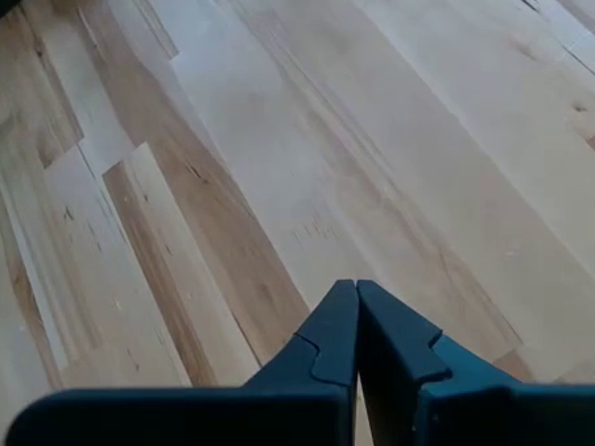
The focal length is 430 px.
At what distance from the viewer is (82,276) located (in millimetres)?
314

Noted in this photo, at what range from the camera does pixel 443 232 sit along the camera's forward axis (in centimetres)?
23.6

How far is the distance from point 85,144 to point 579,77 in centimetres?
34.4

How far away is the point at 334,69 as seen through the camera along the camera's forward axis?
283 millimetres

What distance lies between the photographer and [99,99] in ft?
1.15

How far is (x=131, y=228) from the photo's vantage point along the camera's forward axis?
0.31 metres

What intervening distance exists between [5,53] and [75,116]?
12.3 cm

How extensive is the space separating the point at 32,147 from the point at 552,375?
404 mm

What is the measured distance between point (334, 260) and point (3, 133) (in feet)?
1.04

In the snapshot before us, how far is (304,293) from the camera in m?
0.26

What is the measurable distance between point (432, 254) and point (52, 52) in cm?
36.4

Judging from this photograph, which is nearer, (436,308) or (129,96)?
(436,308)

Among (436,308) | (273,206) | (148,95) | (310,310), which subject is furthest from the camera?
(148,95)

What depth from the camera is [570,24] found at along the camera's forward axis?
0.24 metres

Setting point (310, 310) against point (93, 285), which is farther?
point (93, 285)

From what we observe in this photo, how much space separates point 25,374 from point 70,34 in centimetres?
27.9

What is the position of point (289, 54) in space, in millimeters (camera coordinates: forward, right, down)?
(298, -5, -117)

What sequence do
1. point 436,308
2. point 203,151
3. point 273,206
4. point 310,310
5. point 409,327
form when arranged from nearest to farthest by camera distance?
point 409,327 → point 436,308 → point 310,310 → point 273,206 → point 203,151

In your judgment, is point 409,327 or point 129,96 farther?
point 129,96

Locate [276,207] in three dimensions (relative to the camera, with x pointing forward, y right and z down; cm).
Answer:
(27.4, -1.3, -1.0)

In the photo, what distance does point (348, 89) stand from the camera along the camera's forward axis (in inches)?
10.88

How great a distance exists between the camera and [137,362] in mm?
283

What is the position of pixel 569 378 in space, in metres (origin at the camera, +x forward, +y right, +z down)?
(0.200, 0.132, 0.076)
